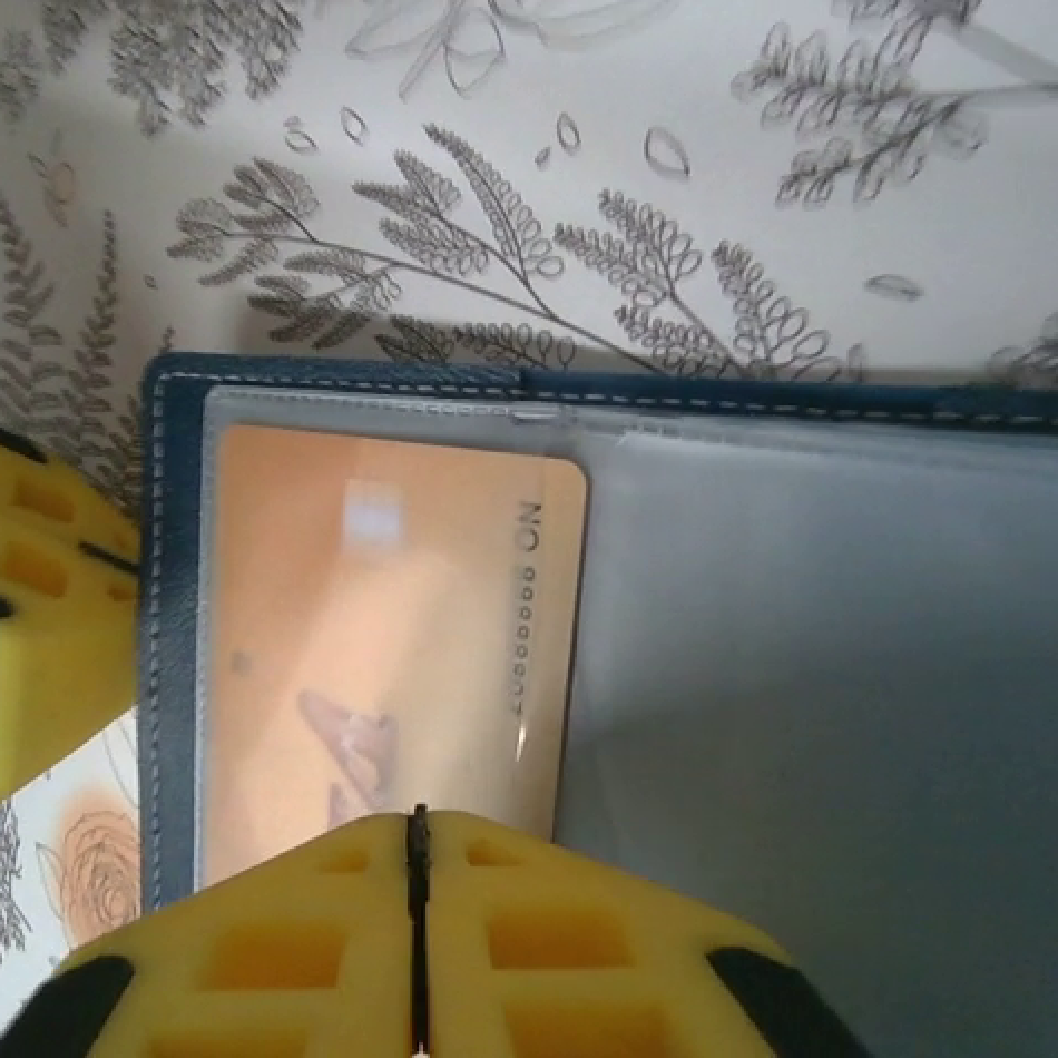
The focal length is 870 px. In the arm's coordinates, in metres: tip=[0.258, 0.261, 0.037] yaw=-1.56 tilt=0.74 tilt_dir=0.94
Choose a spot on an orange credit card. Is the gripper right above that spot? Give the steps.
Orange credit card: pixel (390, 606)
Going straight down, the gripper lands at: (494, 810)
Gap right in the picture ≈ -0.013 m
Gap up in the picture ≈ 0.025 m
Picture right, in the arm's axes = (cos(yaw), sin(yaw)) = (cos(-1.56), sin(-1.56)) = (0.011, -1.000)
Picture up, in the arm's axes = (-sin(yaw), cos(yaw)) = (1.000, 0.011)
Move = gap right × picture right + gap up × picture up = -0.013 × (0.011, -1.000) + 0.025 × (1.000, 0.011) = (0.025, 0.013) m
Target = tip + move = (0.258, 0.261) + (0.025, 0.013) = (0.283, 0.274) m
Length of the move = √(0.025² + 0.013²) = 0.028 m
Lined up (within 0.02 m)? 0.028 ≥ 0.02, so no
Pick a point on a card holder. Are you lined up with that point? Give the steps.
Card holder: pixel (840, 718)
Going straight down, the gripper lands at: (494, 810)
Gap right in the picture ≈ 0.038 m
Gap up in the picture ≈ 0.015 m
Picture right, in the arm's axes = (cos(yaw), sin(yaw)) = (cos(-1.56), sin(-1.56)) = (0.011, -1.000)
Picture up, in the arm's axes = (-sin(yaw), cos(yaw)) = (1.000, 0.011)
Move = gap right × picture right + gap up × picture up = 0.038 × (0.011, -1.000) + 0.015 × (1.000, 0.011) = (0.015, -0.038) m
Target = tip + move = (0.258, 0.261) + (0.015, -0.038) = (0.273, 0.223) m
Length of the move = √(0.015² + (-0.038)²) = 0.041 m
Lined up (within 0.02 m)? 0.041 ≥ 0.02, so no
